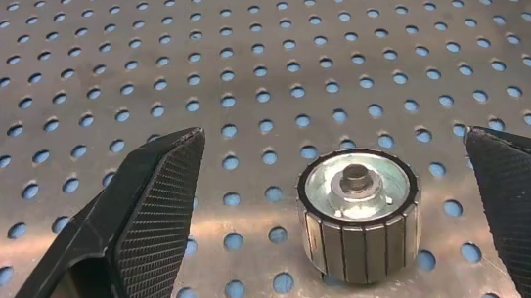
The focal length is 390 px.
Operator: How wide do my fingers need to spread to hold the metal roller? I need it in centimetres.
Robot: 4.1 cm
